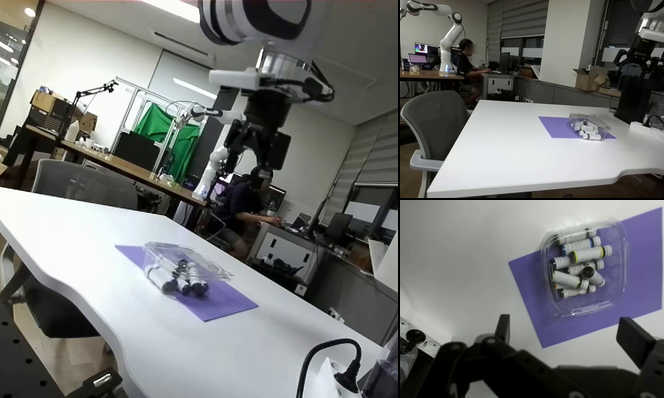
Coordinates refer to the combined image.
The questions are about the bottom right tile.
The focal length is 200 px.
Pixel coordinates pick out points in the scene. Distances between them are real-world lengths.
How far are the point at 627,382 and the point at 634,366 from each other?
0.64 m

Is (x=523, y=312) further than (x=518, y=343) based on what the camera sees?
No

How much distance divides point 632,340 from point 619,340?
0.02 metres

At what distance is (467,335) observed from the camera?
0.49 m

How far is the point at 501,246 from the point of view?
15.75 inches

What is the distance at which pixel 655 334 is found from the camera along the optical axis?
0.58 m

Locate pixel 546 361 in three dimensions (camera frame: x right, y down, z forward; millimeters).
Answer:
(42, 176, 569)

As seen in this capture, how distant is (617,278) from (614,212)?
147 mm

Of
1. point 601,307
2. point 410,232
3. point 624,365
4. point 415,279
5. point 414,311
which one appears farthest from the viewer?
point 624,365

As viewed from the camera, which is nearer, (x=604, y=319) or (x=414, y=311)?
(x=414, y=311)

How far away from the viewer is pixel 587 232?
0.40 m

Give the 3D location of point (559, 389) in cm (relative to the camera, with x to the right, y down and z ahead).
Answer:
(1.0, 3.2, 7.2)

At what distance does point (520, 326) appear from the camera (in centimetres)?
50.0

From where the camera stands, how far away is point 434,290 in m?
0.42

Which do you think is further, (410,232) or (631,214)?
(631,214)

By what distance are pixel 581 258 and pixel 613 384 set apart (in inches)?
12.93

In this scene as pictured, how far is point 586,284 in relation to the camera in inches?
16.17

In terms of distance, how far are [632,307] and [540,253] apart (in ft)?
0.93

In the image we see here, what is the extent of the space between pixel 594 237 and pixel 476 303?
0.942 ft

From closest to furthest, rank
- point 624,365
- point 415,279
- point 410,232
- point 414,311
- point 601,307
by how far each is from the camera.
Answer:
point 410,232, point 415,279, point 414,311, point 601,307, point 624,365

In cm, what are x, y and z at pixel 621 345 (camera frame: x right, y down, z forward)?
(6.9, 3.5, 15.5)

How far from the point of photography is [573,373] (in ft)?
0.30

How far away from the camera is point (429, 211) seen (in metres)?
0.35
